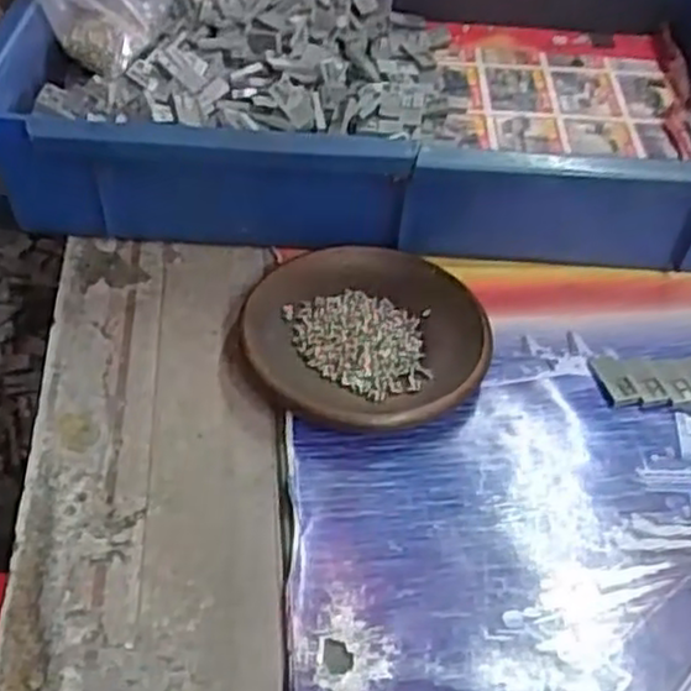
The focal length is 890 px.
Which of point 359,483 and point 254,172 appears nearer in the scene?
point 359,483

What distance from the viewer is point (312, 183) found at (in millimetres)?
422

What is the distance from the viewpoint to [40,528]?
0.351 metres

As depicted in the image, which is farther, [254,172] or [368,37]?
[368,37]

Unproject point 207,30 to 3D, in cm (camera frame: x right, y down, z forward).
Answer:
(-8.3, -19.0, 53.5)

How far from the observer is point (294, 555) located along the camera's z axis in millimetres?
345

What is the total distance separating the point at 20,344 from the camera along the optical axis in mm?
587

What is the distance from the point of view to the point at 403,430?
0.391 metres

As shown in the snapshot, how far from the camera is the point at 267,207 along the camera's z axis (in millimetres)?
440

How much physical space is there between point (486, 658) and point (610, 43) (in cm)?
47.8

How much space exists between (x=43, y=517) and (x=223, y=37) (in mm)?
313

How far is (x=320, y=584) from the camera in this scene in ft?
1.106

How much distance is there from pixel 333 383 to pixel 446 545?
0.090m

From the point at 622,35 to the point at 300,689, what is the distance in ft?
1.718

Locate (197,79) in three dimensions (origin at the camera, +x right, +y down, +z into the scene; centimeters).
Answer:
(-8.2, -14.7, 49.4)

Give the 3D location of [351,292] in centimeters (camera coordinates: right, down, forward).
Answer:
(0.3, -2.6, 43.4)

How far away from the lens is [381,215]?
17.43 inches

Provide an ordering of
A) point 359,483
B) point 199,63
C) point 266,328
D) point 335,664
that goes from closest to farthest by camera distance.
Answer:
1. point 335,664
2. point 359,483
3. point 266,328
4. point 199,63

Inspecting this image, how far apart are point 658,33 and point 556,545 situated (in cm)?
43.6

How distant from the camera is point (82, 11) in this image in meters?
0.510

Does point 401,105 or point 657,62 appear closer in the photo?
point 401,105

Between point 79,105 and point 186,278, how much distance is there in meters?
0.106

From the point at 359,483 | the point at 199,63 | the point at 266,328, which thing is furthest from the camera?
the point at 199,63
